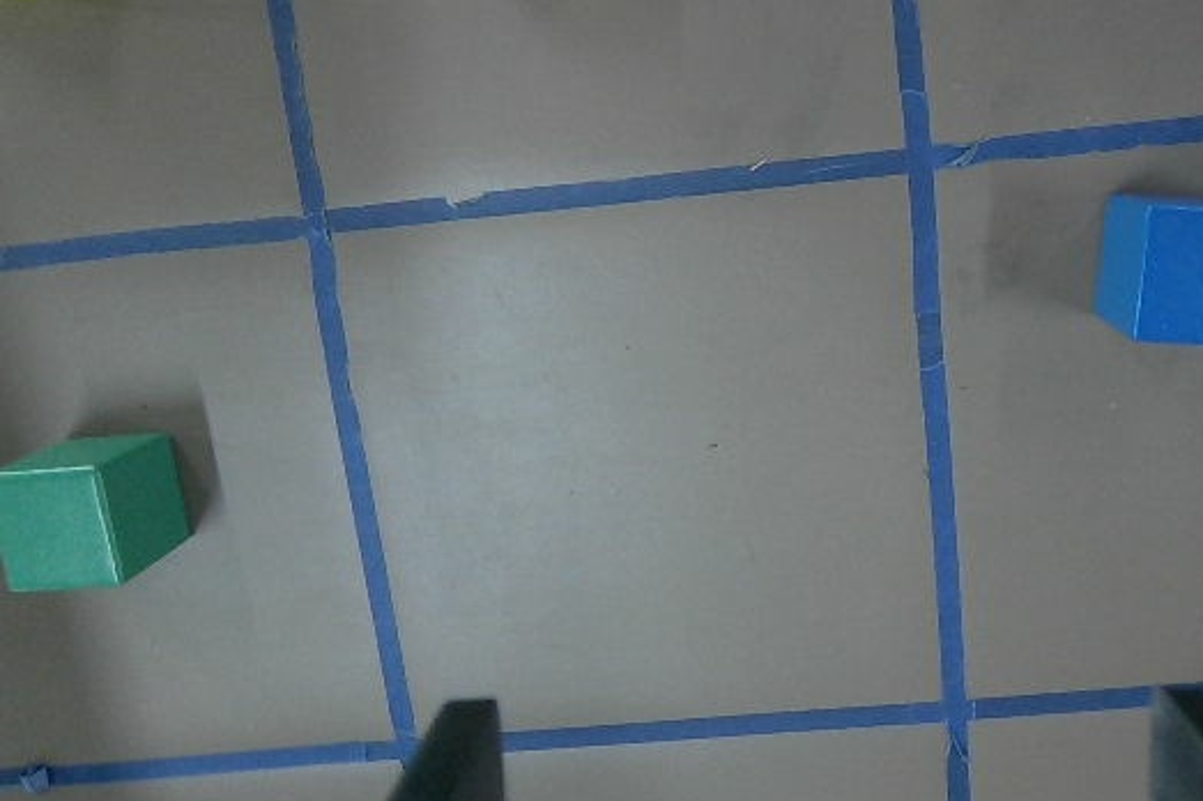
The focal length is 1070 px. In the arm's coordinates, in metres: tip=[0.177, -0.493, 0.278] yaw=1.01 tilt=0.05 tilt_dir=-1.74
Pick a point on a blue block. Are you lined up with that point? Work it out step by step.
Blue block: pixel (1188, 268)
Spot straight below the gripper: (803, 382)
Error right in the picture ≈ 0.135 m
Error up in the picture ≈ 0.048 m
Picture right, in the arm's axes = (cos(yaw), sin(yaw)) = (cos(1.01), sin(1.01)) = (0.532, 0.847)
Picture up, in the arm's axes = (-sin(yaw), cos(yaw)) = (-0.847, 0.532)
Move = error right * picture right + error up * picture up = 0.135 * (0.532, 0.847) + 0.048 * (-0.847, 0.532) = (0.031, 0.140) m
New position = tip + move = (0.177, -0.493) + (0.031, 0.140) = (0.208, -0.353) m
Distance to move = sqrt(0.031^2 + 0.140^2) = 0.143 m
Lined up (within 0.02 m)? 0.143 >= 0.02, so no
